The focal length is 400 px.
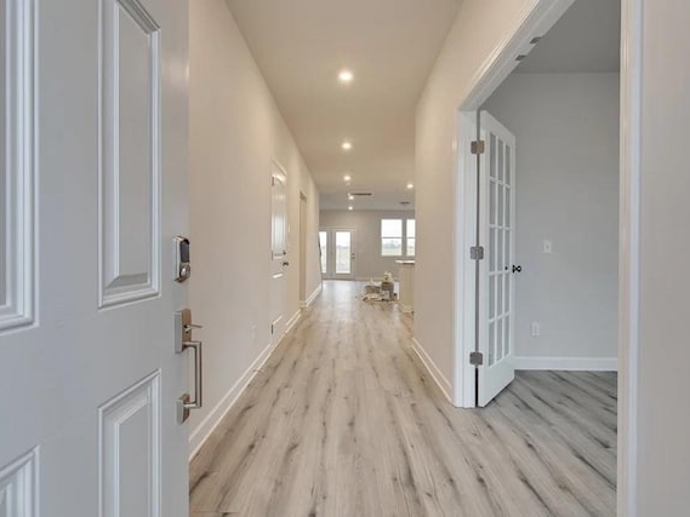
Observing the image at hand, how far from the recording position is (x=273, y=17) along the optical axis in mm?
2755

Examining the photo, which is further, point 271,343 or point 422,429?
point 271,343

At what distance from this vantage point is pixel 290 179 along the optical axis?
5.44 m

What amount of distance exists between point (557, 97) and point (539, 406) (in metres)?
2.60

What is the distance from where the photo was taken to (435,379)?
3.21 m

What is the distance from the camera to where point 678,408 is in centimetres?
92

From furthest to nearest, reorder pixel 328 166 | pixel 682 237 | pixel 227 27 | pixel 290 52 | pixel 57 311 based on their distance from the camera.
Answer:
pixel 328 166, pixel 290 52, pixel 227 27, pixel 682 237, pixel 57 311

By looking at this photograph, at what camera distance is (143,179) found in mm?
752

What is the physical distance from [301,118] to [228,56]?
2.20 metres

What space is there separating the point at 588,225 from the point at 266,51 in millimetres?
3097

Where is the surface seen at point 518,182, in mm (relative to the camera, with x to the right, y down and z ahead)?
(1519, -670, 3583)

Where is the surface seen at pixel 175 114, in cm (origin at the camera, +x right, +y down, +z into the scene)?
(-38, -32, 89)

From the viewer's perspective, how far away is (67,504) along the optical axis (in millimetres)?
537

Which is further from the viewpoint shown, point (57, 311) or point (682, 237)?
point (682, 237)

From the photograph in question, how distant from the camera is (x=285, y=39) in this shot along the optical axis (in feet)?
9.96

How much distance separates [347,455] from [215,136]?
1915 mm

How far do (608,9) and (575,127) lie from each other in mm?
1071

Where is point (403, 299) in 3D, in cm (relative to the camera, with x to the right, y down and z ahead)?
(103, 73, 722)

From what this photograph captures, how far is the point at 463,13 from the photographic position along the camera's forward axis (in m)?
2.59

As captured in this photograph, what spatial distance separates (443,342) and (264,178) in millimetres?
2173

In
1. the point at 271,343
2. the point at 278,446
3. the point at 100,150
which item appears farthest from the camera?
the point at 271,343

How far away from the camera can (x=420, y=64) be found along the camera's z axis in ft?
11.3

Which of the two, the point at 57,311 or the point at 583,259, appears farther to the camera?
the point at 583,259
